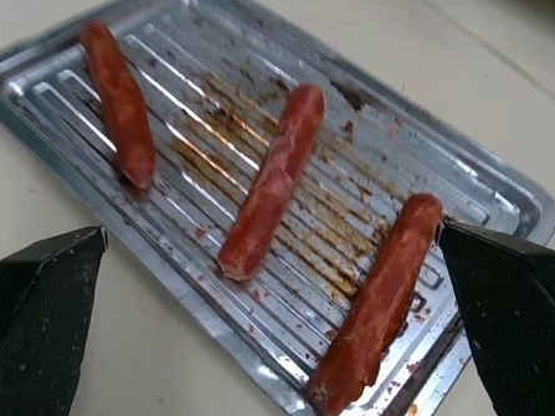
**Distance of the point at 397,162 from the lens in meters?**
about 0.23 meters

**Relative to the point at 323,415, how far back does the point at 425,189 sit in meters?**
about 0.07 meters

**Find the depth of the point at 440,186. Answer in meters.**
about 0.22 meters

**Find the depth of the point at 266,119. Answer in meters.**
about 0.23 meters

